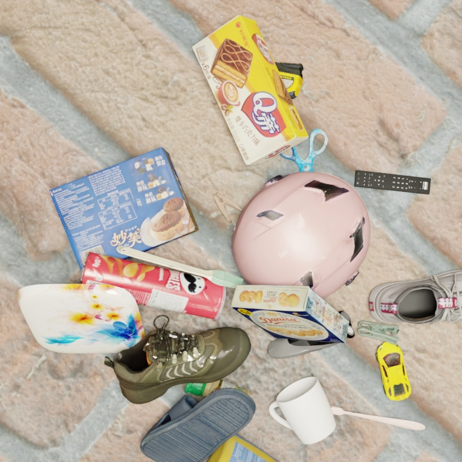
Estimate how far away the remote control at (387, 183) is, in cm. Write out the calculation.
Edge pixels: (354, 178), (430, 186)
Real span across the view ~ 14.0 cm
Span in pixels = sqrt((430 - 354)**2 + (186 - 178)**2) = 76 px
Focal length ~ 590 px
Depth = focal length * real span / span in pixels = 590 * 14.0 / 76 = 108.7 cm
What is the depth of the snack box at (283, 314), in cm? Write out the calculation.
Edge pixels: (232, 307), (346, 319)
Real span across the view ~ 18.7 cm
Span in pixels = sqrt((346 - 232)**2 + (319 - 307)**2) = 115 px
Depth = focal length * real span / span in pixels = 590 * 18.7 / 115 = 95.9 cm
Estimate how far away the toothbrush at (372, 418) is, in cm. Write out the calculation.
Edge pixels: (330, 410), (425, 427)
Real span across the view ~ 17.4 cm
Span in pixels = sqrt((425 - 330)**2 + (427 - 410)**2) = 97 px
Depth = focal length * real span / span in pixels = 590 * 17.4 / 97 = 105.8 cm
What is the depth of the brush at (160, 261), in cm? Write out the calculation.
Edge pixels: (118, 252), (243, 284)
Real span across the view ~ 21.8 cm
Span in pixels = sqrt((243 - 118)**2 + (284 - 252)**2) = 129 px
Depth = focal length * real span / span in pixels = 590 * 21.8 / 129 = 99.7 cm
